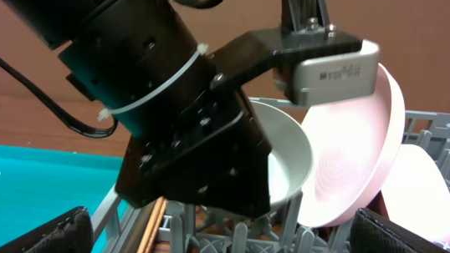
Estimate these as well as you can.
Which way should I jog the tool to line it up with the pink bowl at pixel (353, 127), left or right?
right

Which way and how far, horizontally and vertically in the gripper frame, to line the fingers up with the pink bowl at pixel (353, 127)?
right 141 millimetres, down 53 millimetres

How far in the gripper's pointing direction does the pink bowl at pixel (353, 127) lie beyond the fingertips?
189 millimetres

